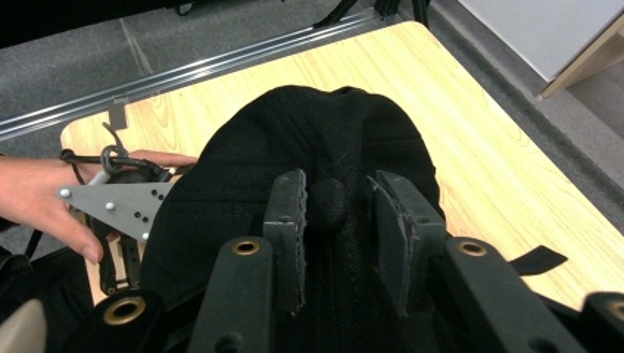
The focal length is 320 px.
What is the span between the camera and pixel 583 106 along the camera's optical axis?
4.403 feet

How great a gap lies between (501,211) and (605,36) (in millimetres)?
1134

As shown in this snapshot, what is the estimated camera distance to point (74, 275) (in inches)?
17.05

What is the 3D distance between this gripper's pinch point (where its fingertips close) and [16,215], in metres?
0.31

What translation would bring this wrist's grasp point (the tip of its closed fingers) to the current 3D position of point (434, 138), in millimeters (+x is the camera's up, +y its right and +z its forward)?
(60, 168, 346)

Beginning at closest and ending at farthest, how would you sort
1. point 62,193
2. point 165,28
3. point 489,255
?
1. point 489,255
2. point 62,193
3. point 165,28

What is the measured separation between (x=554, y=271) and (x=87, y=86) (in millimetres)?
1492

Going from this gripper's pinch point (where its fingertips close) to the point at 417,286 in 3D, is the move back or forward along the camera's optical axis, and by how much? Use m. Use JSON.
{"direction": "back", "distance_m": 0.036}

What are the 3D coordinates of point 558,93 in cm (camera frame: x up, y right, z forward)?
(35.8, 106.6, 137.0)

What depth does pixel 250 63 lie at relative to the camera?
52.77 inches

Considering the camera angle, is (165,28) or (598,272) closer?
(598,272)

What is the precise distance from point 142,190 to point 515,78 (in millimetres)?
1599

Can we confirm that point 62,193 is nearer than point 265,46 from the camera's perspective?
Yes

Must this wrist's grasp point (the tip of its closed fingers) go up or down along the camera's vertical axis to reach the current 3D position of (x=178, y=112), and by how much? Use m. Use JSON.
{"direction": "up", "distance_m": 0.096}

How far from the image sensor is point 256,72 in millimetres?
493

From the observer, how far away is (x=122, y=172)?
0.901 ft

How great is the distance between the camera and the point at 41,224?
0.907ft

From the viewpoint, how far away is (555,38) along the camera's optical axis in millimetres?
1206

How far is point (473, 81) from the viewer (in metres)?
0.52

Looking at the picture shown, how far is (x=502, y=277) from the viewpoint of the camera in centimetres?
6.1

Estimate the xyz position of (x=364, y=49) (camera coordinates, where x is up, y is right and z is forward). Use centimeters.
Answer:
(21.3, 8.9, 53.6)

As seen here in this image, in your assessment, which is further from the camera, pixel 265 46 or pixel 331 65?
pixel 265 46

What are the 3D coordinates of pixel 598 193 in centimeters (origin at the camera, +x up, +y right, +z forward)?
(-6.2, 103.8, 114.9)

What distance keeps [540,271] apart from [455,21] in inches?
58.86

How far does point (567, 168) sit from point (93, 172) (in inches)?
57.90

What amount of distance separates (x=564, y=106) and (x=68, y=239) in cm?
169.3

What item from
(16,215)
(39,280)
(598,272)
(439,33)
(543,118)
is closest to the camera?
(16,215)
